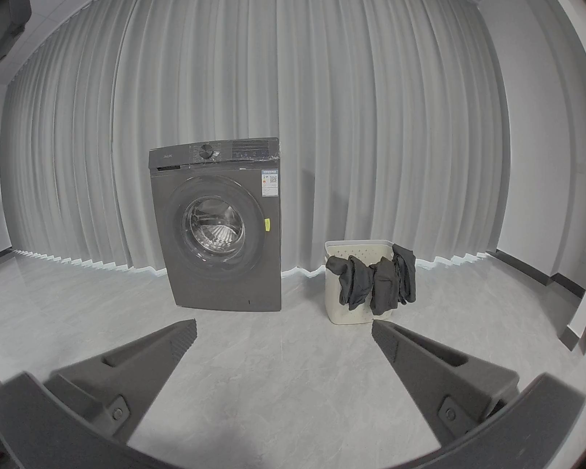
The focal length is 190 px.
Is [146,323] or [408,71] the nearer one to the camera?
[146,323]

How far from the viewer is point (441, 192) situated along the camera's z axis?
4.054 ft

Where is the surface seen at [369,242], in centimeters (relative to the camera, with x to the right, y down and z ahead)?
(41.9, 4.6, 100.5)

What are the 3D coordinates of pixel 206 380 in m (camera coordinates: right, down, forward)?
(-0.308, 0.547, 0.558)

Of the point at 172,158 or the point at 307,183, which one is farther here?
the point at 307,183

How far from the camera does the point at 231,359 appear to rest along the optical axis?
2.194ft

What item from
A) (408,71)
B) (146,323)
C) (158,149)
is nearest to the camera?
(158,149)

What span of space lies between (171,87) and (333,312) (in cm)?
170.7

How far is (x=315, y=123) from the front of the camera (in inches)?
40.58

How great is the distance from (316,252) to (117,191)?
154.7cm

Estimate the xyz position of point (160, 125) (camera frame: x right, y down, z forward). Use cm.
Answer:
(-85.2, -70.2, 94.5)

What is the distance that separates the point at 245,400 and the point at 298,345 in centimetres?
32.1

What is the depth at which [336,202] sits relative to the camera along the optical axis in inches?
49.24

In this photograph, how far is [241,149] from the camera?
2.286 feet

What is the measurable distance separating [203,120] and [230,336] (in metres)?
1.30

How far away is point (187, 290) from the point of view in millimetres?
885

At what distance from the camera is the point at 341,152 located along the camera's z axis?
44.45 inches

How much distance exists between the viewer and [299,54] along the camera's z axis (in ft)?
2.93

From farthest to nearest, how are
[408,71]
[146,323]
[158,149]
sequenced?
[408,71] > [146,323] > [158,149]

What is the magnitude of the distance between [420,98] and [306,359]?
67.40 inches

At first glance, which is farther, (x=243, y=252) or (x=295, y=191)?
(x=295, y=191)

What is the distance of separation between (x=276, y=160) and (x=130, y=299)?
3.954 ft

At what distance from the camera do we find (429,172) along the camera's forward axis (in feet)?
3.87
